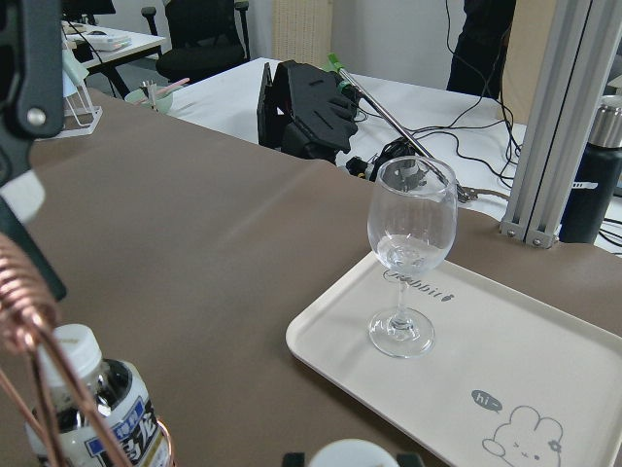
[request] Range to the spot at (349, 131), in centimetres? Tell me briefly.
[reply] The camera is separated from the spot at (349, 131) by 94.1 cm.
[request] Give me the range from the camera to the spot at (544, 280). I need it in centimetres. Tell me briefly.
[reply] The depth of the spot at (544, 280) is 53.7 cm.
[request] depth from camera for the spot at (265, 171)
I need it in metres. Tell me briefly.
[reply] The depth of the spot at (265, 171) is 0.791 m.
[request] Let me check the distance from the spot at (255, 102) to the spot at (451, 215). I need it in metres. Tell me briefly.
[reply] Taking depth into account, the spot at (255, 102) and the spot at (451, 215) are 1.070 m apart.
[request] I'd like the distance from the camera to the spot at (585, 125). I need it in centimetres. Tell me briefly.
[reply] The spot at (585, 125) lies at roughly 47.8 cm from the camera.
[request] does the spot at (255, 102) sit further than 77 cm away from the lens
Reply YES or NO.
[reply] YES
